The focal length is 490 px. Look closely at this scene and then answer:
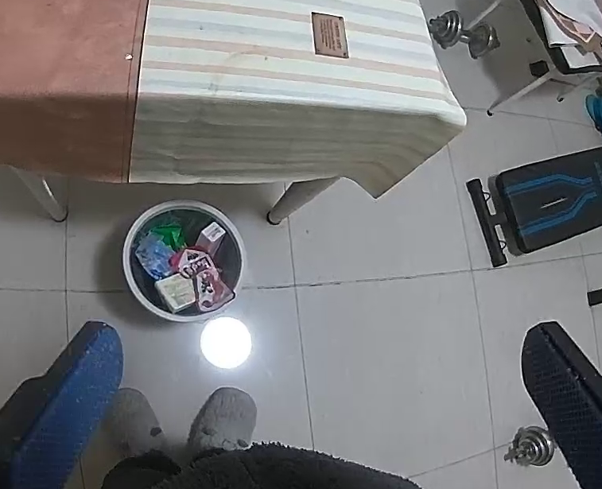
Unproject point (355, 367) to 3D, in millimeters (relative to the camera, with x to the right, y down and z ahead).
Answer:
(143, 331, 1272)

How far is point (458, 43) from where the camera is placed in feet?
5.65

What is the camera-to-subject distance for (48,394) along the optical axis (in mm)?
96

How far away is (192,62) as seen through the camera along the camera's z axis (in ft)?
1.79

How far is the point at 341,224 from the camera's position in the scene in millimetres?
1361

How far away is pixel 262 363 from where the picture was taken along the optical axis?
1.19 metres

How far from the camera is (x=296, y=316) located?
1253 mm

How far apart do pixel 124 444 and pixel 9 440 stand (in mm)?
1060

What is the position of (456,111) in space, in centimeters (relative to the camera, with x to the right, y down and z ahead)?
(22.9, -19.1, 67.1)

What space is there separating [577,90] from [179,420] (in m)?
2.13

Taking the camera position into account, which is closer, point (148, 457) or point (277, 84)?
point (277, 84)

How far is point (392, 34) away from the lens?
658mm

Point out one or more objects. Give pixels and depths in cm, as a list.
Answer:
- padded black bench [581,191]: 153.1 cm
- bin [183,261]: 98.3 cm

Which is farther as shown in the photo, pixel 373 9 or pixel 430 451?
pixel 430 451

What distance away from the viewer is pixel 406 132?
69.1 centimetres

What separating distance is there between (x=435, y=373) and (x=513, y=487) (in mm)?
514

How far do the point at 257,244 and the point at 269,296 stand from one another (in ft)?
0.46

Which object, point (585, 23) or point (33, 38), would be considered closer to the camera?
point (33, 38)
